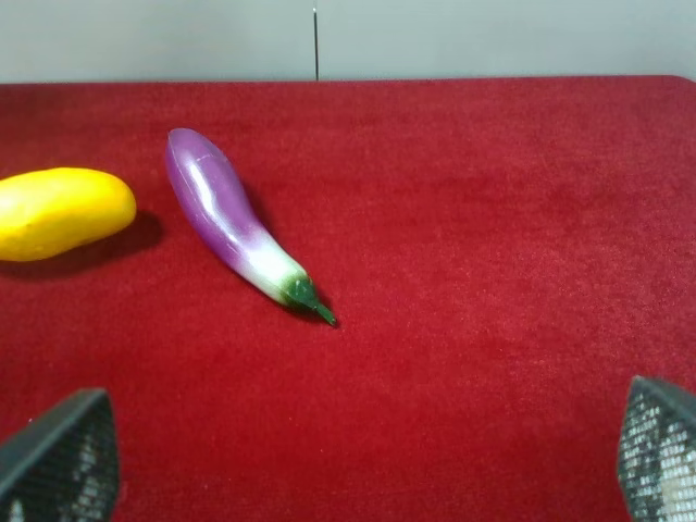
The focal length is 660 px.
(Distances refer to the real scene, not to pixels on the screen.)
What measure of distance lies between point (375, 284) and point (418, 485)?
0.489 feet

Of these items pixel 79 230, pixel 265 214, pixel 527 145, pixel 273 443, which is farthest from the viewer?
pixel 527 145

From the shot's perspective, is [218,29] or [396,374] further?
[218,29]

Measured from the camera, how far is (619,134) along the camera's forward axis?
0.609 m

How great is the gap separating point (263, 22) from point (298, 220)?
232mm

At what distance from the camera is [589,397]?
40.6 cm

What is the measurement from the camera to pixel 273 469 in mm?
370

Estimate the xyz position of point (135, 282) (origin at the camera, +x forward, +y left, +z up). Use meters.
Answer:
(0.466, 0.151, -0.014)

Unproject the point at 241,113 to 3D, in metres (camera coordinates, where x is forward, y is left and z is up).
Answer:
(0.622, 0.102, 0.139)

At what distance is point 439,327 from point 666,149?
30.5 cm

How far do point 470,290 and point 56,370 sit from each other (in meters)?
0.275

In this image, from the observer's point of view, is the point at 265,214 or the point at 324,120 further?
the point at 324,120

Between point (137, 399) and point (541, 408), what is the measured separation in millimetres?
242

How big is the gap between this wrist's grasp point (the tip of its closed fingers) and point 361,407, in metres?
0.283

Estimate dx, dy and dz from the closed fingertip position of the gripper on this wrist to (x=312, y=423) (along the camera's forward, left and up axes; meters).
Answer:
(0.269, 0.025, -0.065)

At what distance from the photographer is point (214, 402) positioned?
0.399 m

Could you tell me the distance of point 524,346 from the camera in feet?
1.413

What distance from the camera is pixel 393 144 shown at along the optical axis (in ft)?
1.929

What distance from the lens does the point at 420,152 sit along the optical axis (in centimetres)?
57.9

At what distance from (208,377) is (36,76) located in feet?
1.396

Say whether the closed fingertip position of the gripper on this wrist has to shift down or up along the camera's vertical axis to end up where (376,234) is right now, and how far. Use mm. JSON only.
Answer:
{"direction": "up", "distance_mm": 51}

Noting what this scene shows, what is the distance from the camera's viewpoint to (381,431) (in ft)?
1.267

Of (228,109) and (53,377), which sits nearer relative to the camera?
(53,377)

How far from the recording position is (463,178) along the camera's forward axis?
55.4 centimetres

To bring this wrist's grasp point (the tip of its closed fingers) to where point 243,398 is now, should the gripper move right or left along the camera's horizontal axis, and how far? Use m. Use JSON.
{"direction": "left", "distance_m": 0.067}

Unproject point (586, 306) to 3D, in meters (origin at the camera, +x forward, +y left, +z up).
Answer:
(0.457, -0.162, -0.030)

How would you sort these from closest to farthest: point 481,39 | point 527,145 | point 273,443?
point 273,443 < point 527,145 < point 481,39
